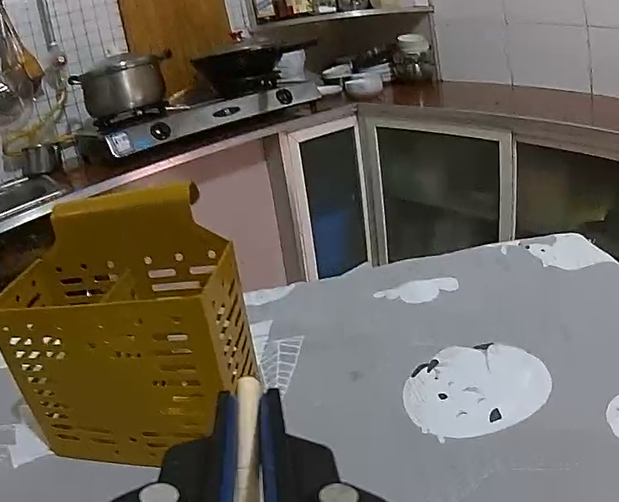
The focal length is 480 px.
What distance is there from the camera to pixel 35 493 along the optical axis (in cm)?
26.3

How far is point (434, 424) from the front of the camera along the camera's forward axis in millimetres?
298

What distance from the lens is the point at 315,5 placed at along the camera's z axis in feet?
5.722

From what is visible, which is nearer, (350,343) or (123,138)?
(350,343)

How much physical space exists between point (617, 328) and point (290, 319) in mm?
294

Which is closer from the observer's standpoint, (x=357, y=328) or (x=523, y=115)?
(x=357, y=328)

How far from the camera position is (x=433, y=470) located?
0.868 feet

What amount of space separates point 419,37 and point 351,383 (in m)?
1.779

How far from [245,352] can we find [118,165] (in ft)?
3.319

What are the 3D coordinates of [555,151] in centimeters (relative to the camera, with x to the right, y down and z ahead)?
(63.3, -25.7, 110.3)

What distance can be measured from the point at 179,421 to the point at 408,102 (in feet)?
4.459

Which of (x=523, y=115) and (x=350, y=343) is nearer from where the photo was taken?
(x=350, y=343)

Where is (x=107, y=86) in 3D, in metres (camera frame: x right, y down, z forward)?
(-0.546, -0.467, 1.202)

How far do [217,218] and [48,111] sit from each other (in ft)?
2.308

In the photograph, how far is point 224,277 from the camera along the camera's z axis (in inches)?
10.66

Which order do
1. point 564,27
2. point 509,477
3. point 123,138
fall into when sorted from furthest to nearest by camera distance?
point 564,27 > point 123,138 > point 509,477

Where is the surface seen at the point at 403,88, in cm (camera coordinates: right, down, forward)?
(36.6, -61.3, 173.9)

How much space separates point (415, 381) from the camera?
0.335 meters

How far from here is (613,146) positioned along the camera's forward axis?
939 millimetres

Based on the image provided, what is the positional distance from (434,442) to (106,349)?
20.9 centimetres

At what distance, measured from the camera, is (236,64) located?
1424 mm

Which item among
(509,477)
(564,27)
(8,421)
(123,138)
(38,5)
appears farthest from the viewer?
(564,27)

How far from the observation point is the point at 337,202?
62.68 inches
